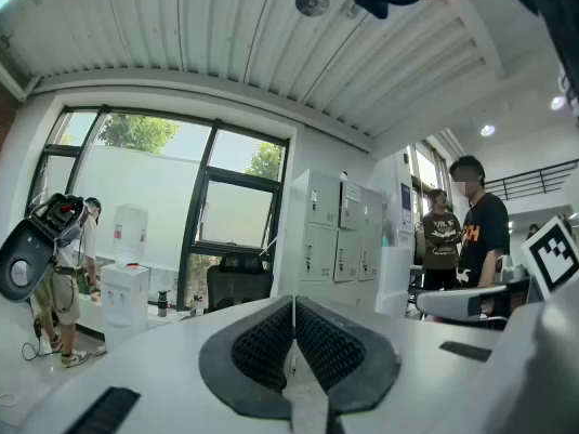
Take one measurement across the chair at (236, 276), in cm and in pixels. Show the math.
Physical span ≈ 49.8 cm
Endpoints: (206, 284), (269, 269)
Apparent span = √((269 - 206)² + (284 - 269)²) = 65 px
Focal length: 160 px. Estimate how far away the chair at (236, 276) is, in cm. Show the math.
Distance = focal length × physical span / apparent span = 160 × 49.8 / 65 = 122.6 cm
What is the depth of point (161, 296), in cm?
118.1
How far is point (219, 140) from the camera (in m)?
1.780
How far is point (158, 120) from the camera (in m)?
1.507
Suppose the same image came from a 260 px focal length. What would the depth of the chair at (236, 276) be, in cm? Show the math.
Distance = focal length × physical span / apparent span = 260 × 49.8 / 65 = 199.2 cm
